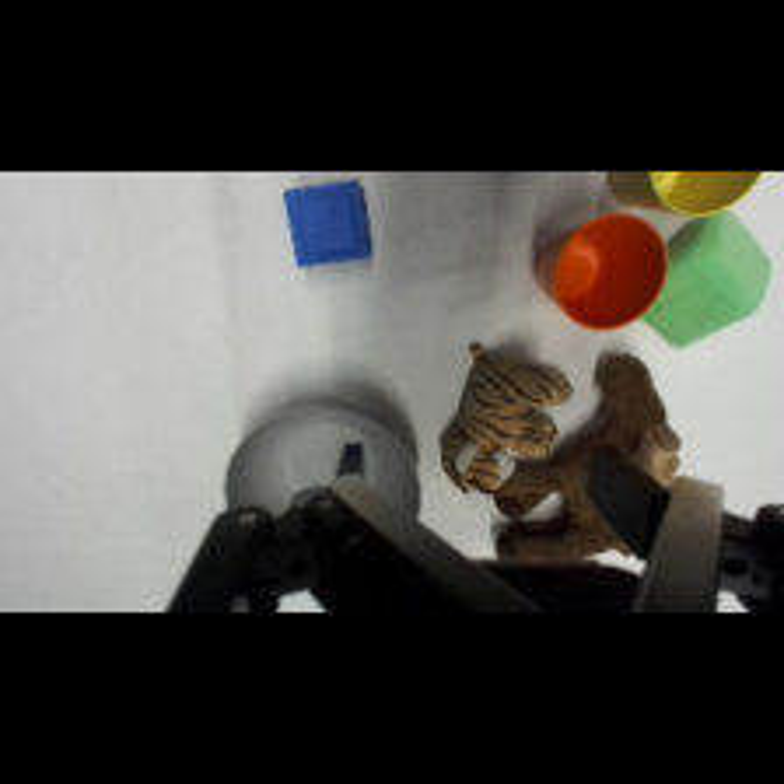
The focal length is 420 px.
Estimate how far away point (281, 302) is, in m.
0.38
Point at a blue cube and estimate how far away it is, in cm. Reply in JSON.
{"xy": [327, 222], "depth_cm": 31.8}
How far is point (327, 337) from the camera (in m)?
0.40
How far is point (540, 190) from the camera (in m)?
0.35
